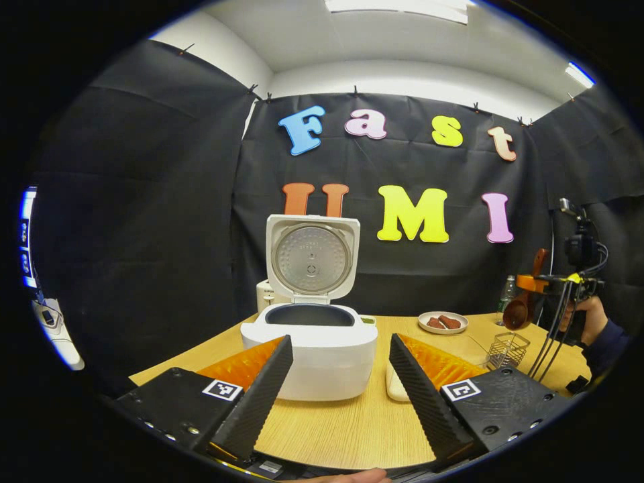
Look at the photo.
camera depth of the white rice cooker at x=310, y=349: 26.8 centimetres
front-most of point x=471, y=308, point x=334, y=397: point x=334, y=397
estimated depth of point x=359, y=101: 94.3 centimetres
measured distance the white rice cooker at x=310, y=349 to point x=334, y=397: 13.4 centimetres
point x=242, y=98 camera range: 89.8 centimetres
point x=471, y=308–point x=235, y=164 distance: 140.1 centimetres
